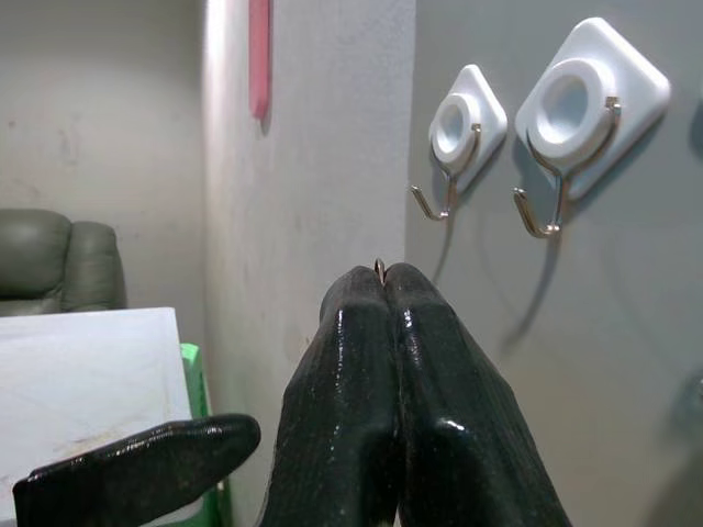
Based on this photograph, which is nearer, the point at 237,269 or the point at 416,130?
the point at 416,130

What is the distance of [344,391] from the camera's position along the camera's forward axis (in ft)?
0.20

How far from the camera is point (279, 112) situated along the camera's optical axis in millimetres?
534

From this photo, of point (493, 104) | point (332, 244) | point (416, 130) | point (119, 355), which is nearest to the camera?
point (493, 104)

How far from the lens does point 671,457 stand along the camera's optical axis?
0.11 m

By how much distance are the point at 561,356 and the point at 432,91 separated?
0.470 feet

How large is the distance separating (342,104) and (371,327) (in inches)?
11.97

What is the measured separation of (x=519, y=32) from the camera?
165 mm

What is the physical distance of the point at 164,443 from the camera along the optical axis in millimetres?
152

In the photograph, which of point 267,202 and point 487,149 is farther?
point 267,202

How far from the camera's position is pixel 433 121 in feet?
0.69

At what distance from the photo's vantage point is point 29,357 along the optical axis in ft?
2.60

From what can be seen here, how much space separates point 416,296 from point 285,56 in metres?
0.50

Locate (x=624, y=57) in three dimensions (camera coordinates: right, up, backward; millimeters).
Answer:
(78, 58, -126)

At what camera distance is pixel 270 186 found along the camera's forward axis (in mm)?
591

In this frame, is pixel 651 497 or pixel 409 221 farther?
pixel 409 221

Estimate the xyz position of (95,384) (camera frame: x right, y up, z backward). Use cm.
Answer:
(-41.2, -20.2, -70.6)

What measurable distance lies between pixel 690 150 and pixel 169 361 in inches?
31.68

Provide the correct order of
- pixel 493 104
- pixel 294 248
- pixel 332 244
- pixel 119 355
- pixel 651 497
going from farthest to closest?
1. pixel 119 355
2. pixel 294 248
3. pixel 332 244
4. pixel 493 104
5. pixel 651 497

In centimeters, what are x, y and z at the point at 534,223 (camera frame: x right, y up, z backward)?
(6.4, 1.3, -15.4)

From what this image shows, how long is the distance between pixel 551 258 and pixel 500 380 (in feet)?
0.32

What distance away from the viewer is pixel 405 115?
0.25m

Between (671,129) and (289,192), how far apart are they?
422mm
